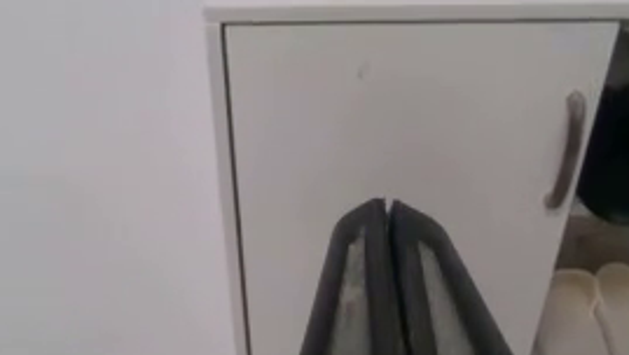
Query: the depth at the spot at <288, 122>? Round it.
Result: 46 cm.
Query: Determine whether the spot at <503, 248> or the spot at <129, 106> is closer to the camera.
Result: The spot at <503, 248>.
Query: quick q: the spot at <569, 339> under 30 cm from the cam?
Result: No.
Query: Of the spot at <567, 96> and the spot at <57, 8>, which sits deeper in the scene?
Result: The spot at <57, 8>.
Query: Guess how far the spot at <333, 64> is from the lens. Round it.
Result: 44 cm.
